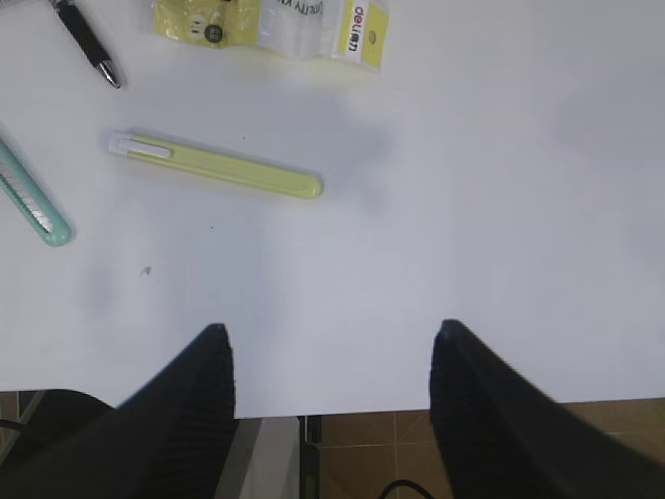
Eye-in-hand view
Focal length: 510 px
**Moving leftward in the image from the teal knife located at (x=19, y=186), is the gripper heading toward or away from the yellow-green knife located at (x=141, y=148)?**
away from

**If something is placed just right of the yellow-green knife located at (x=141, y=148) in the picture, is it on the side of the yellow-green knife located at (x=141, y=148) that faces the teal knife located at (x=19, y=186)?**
no

